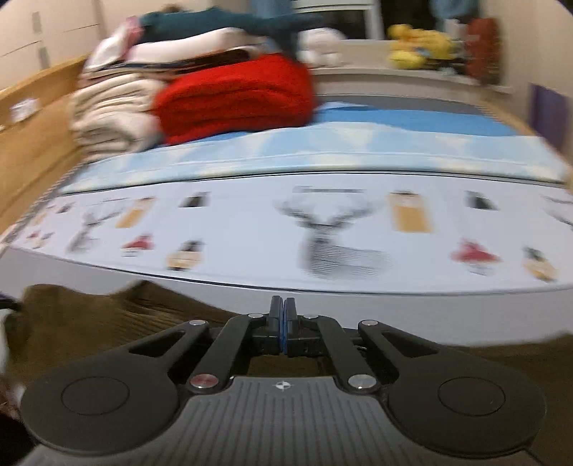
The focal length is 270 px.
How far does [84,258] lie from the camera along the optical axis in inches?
20.82

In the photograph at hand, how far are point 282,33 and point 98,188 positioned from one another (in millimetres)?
899

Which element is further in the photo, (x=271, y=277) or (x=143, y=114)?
(x=143, y=114)

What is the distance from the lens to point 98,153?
1.05 metres

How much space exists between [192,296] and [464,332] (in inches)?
15.85

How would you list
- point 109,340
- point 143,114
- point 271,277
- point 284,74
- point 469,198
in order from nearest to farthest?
point 109,340, point 271,277, point 469,198, point 284,74, point 143,114

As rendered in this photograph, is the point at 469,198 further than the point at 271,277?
Yes

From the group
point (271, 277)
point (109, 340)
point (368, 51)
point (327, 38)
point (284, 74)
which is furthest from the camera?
point (368, 51)

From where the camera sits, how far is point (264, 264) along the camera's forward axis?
0.43 metres

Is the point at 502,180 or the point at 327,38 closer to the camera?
the point at 502,180

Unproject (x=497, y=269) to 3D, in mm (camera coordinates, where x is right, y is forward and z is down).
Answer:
(350, 331, 47)

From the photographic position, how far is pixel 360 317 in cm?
33.1

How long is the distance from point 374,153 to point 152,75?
92.8cm

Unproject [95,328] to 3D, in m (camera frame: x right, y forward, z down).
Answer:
(-0.285, 0.318, 0.134)

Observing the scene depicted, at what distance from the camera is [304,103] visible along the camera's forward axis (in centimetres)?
80.0

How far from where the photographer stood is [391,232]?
1.438ft

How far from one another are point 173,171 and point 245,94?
34.2 centimetres

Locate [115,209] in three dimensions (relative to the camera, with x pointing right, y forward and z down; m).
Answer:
(-0.493, 0.676, -0.091)

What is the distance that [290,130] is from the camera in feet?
2.67

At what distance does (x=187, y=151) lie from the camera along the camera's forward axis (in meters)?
0.85

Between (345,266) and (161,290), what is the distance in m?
0.28

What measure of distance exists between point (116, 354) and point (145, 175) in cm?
87.5

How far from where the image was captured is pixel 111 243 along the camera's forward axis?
1.807ft
